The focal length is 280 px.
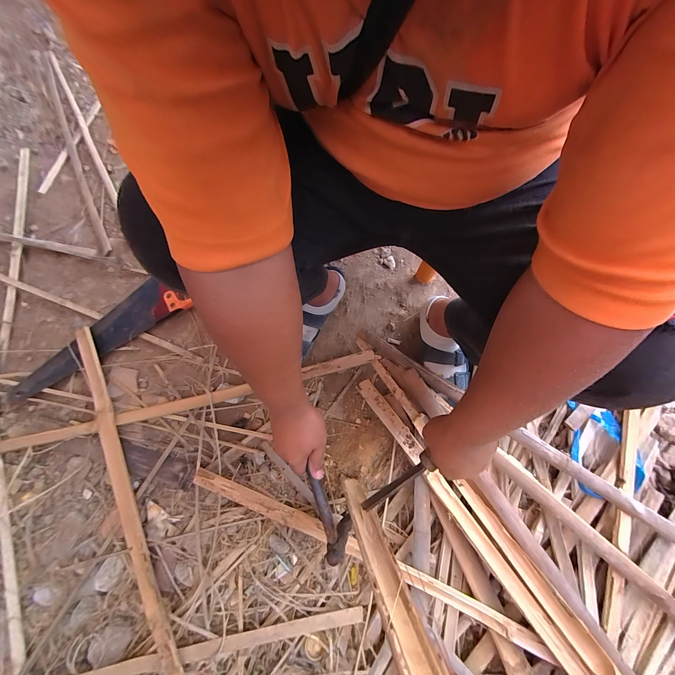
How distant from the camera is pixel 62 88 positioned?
2.716ft

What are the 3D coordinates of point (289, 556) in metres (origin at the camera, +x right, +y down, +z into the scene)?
(-0.095, 0.437, 0.567)

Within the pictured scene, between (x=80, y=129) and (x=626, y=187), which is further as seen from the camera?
(x=80, y=129)

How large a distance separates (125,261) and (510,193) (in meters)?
0.841

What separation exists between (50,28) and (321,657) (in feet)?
5.922

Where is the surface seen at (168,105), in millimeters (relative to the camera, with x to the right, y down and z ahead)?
(-100, -138, 169)

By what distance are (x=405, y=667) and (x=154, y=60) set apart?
1.294 feet

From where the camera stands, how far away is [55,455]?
24.60 inches

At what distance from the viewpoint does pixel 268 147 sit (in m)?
0.212

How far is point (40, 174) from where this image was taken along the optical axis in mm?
774

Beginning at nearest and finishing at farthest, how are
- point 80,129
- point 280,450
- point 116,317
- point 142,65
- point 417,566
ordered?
1. point 142,65
2. point 280,450
3. point 417,566
4. point 116,317
5. point 80,129

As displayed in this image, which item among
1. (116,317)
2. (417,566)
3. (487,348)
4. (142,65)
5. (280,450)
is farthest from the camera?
(116,317)

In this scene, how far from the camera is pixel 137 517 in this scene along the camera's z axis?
0.555m

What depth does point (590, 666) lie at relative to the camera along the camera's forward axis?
1.457ft

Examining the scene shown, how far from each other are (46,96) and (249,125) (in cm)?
114.2

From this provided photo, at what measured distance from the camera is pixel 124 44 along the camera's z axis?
0.155 metres

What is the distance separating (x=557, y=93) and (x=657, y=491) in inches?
30.46

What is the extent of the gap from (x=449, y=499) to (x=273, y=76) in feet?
2.139

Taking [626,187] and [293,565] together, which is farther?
[293,565]

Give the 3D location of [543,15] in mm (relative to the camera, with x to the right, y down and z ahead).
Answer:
(106, -166, 147)

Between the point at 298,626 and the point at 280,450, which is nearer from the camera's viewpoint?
the point at 280,450

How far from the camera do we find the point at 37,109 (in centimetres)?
80.4

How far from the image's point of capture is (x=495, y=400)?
28.3 centimetres
